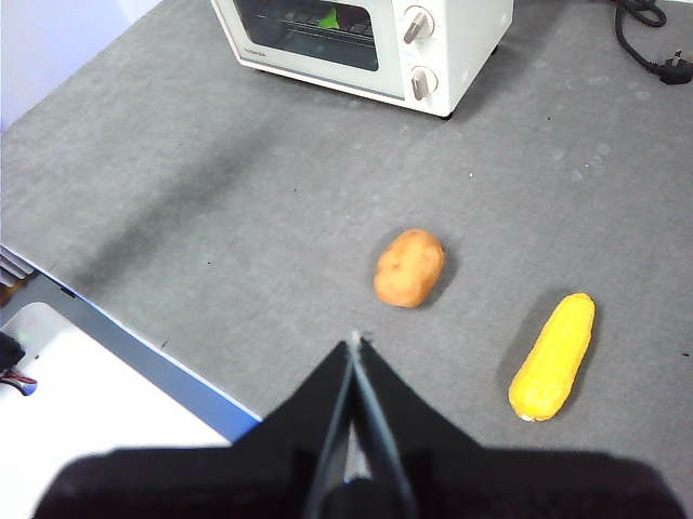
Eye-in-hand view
Q: Need the yellow corn cob at x=543, y=384's length.
A: 128mm B: 73mm
A: A
Q: Ignore everything else; how wide is the potato at x=409, y=265?
A: 60mm B: 28mm
A: A
Q: Report the depth value at the potato at x=409, y=265.
A: 483mm B: 252mm
A: A
Q: How far does the camera sit from the yellow corn cob at x=543, y=384?
A: 2377mm B: 1327mm C: 413mm D: 740mm
A: C
Q: From end to end, how long is the potato at x=409, y=265?
A: 85mm B: 238mm C: 399mm D: 142mm
A: A
